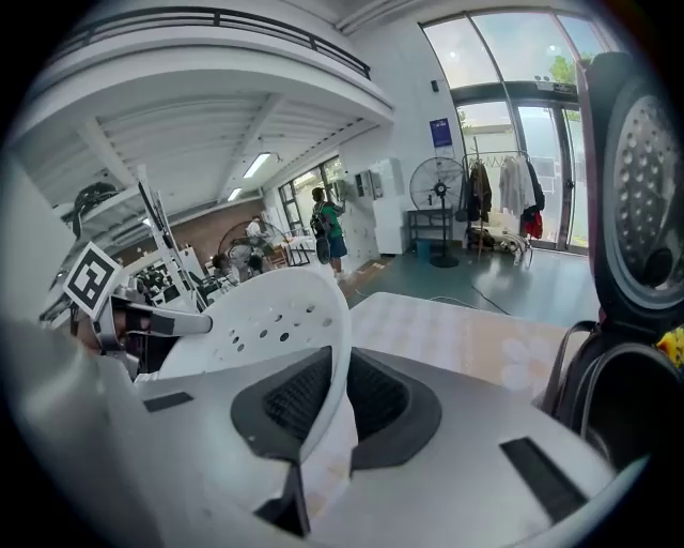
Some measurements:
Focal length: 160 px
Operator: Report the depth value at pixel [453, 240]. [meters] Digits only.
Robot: 2.405
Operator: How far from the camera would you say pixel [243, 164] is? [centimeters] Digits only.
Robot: 287.7
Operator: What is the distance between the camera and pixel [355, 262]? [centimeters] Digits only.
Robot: 346.4
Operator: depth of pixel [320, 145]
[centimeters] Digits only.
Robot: 320.1
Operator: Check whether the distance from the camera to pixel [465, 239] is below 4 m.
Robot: Yes.
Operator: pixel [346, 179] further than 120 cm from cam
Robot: Yes.
